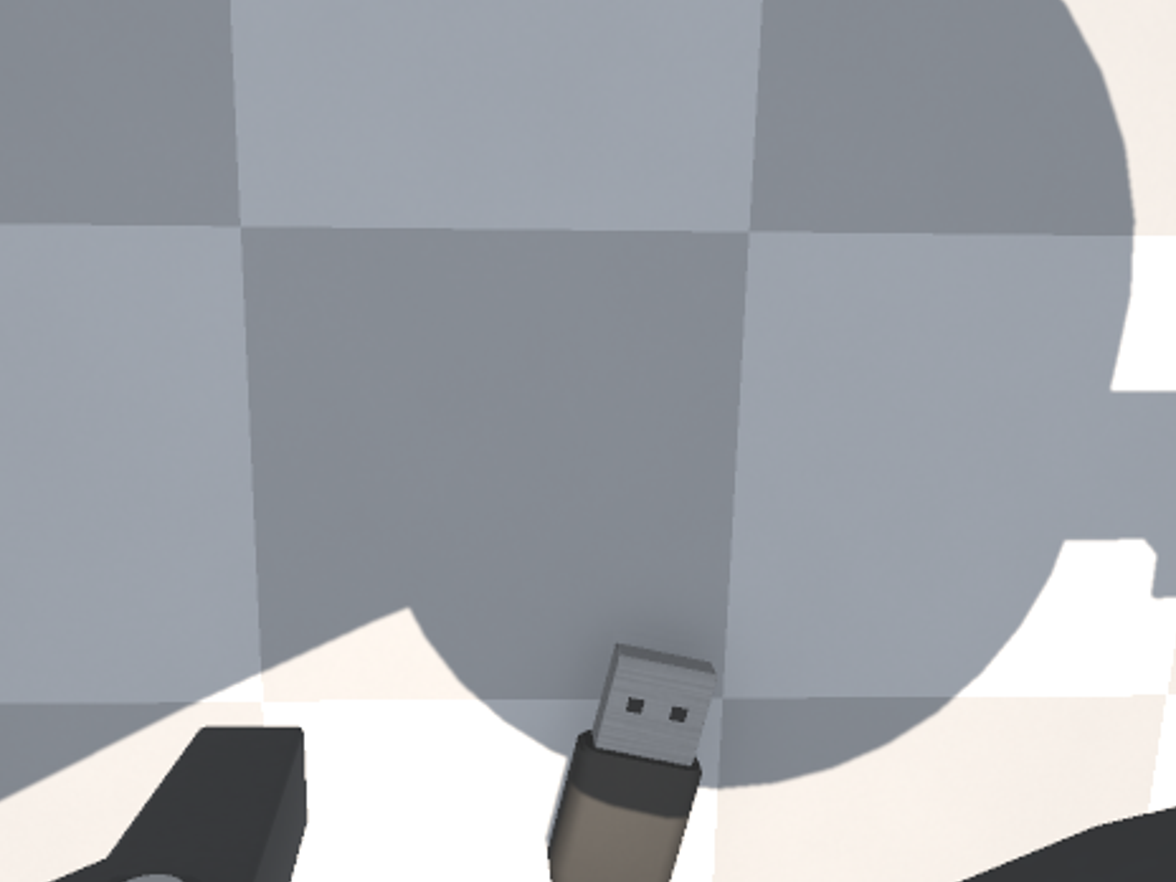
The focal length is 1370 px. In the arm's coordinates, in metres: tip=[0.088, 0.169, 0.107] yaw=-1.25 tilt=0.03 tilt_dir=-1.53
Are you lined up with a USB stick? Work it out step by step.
USB stick: at (629, 786)
Where the gripper would land: (742, 611)
Error right in the picture ≈ -0.014 m
Error up in the picture ≈ -0.020 m
Picture right, in the arm's axes = (cos(yaw), sin(yaw)) = (cos(-1.25), sin(-1.25)) = (0.315, -0.949)
Picture up, in the arm's axes = (-sin(yaw), cos(yaw)) = (0.949, 0.315)
Move = error right · picture right + error up · picture up = -0.014 · (0.315, -0.949) + (-0.020) · (0.949, 0.315) = (-0.023, 0.007) m
Goal = tip + move = (0.088, 0.169) + (-0.023, 0.007) = (0.065, 0.176) m
Distance to move = √((-0.023)² + 0.007²) = 0.024 m
Lined up (within 0.02 m)? 0.024 ≥ 0.02, so no
